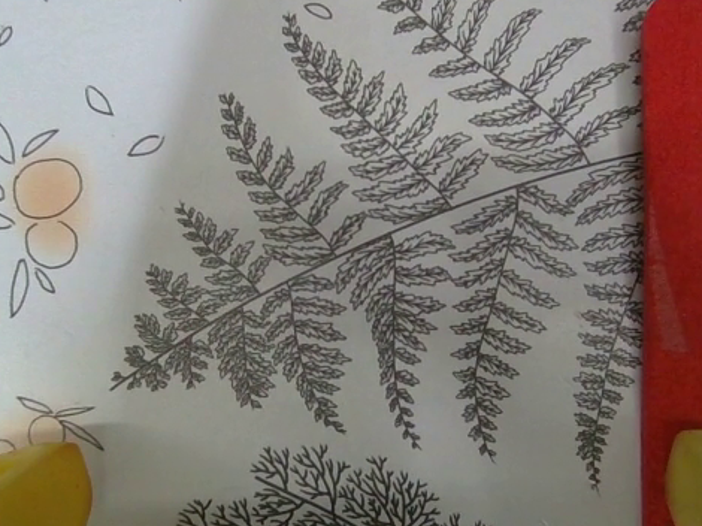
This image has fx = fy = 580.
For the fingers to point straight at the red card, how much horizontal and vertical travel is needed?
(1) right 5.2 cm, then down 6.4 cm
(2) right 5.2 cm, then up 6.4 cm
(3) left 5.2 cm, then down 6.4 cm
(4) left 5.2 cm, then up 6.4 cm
(2)
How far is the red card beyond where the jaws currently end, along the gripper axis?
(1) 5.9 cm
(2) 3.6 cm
(2)
